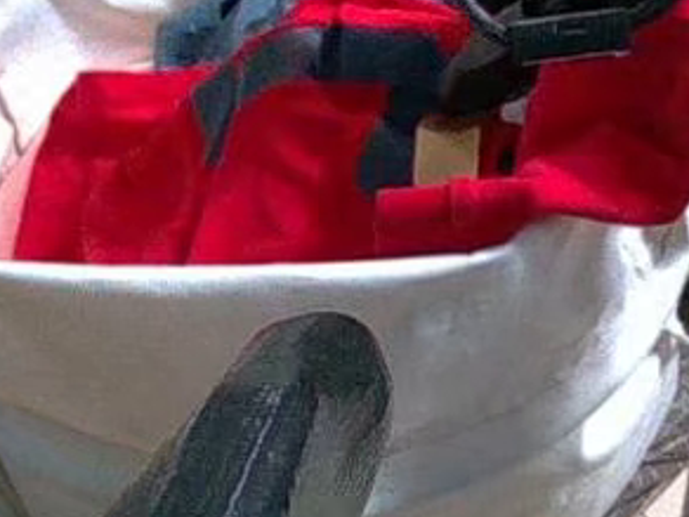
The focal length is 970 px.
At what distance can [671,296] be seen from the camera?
14.75 inches

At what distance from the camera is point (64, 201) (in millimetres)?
461

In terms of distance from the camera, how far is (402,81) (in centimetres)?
39.4

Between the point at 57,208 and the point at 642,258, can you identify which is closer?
the point at 642,258

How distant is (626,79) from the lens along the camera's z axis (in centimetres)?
28.8

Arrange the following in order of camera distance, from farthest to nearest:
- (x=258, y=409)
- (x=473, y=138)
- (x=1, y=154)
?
(x=1, y=154) → (x=473, y=138) → (x=258, y=409)

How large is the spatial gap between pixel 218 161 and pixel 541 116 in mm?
154

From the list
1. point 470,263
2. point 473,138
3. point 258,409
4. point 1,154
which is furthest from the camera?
point 1,154

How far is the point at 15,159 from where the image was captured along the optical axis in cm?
51.8

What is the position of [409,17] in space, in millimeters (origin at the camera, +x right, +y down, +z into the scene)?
(28, -102, 406)

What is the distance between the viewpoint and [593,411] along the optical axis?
0.360 m

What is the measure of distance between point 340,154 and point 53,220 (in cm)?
15.0

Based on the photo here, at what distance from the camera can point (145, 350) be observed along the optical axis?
282 millimetres

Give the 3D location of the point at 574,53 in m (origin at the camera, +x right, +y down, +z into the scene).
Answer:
(0.071, -0.063, 0.287)

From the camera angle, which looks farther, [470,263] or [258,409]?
[470,263]

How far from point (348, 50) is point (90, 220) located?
13.7cm

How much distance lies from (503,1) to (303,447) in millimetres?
302

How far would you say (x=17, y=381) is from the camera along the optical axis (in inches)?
12.52

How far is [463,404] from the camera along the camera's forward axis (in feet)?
1.031

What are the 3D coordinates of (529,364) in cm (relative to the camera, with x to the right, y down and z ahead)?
(6.2, 3.6, 31.4)

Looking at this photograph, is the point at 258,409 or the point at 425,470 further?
the point at 425,470

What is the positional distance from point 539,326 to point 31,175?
28.0cm

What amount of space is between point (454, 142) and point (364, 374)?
273 millimetres
